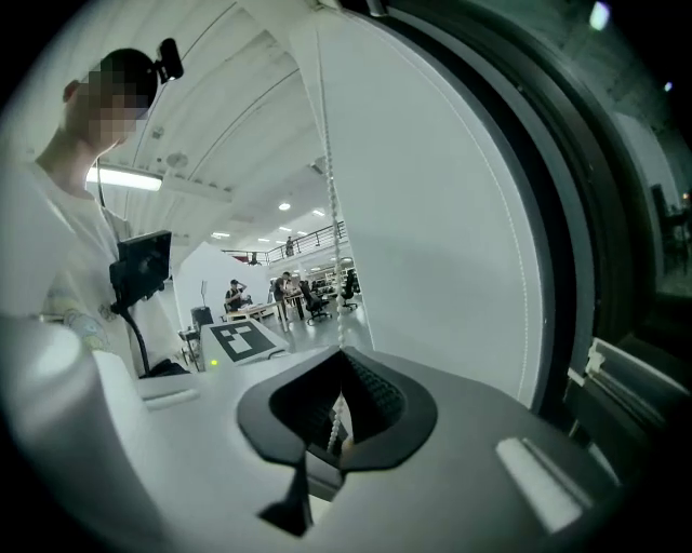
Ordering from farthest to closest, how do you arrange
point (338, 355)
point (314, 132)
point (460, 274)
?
1. point (314, 132)
2. point (460, 274)
3. point (338, 355)

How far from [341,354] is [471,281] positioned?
17.5 centimetres

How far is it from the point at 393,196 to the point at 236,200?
2340 mm

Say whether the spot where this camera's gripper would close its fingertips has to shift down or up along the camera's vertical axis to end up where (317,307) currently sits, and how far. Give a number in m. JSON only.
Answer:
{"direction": "down", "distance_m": 0.714}

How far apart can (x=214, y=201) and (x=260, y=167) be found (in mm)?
745

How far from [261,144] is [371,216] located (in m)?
1.839

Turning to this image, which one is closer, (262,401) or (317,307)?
(262,401)

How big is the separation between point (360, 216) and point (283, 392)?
0.653 feet

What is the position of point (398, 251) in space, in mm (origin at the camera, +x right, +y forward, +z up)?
(63, 194, 25)

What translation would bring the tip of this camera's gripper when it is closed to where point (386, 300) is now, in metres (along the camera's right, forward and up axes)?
(0.057, 0.094, 0.016)

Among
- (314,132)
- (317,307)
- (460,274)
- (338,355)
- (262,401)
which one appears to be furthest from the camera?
(317,307)

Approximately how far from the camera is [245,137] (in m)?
1.124

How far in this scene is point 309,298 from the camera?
3399 millimetres

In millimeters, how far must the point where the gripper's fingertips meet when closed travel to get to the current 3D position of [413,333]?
125

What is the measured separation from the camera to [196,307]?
2.883 m

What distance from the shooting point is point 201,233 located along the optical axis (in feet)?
7.133

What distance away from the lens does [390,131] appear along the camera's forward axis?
7.17 inches

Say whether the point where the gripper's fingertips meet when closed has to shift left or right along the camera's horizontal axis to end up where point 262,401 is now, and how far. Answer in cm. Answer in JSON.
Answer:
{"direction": "left", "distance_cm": 2.8}

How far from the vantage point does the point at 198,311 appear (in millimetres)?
2804

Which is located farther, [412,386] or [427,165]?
[427,165]

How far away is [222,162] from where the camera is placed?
1282 mm

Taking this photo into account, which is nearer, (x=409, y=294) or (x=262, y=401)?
(x=262, y=401)

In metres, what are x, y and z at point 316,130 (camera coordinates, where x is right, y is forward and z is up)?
(-0.304, 1.298, 1.398)

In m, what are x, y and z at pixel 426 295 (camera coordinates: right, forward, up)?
(0.095, 0.182, -0.029)

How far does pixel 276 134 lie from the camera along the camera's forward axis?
1217mm

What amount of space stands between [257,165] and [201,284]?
3147mm

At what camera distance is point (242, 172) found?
1550mm
